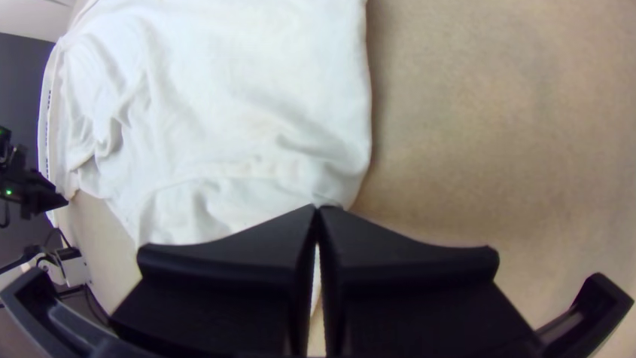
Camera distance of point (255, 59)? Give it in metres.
~0.129 m.
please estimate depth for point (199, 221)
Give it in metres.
~0.154 m.
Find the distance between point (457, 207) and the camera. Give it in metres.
~0.104 m.
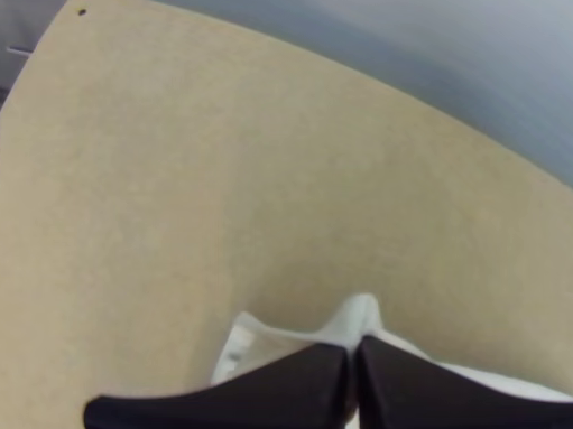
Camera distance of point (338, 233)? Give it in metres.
~0.271 m.
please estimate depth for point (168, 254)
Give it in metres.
~0.244 m.
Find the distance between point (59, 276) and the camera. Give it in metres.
~0.224 m.
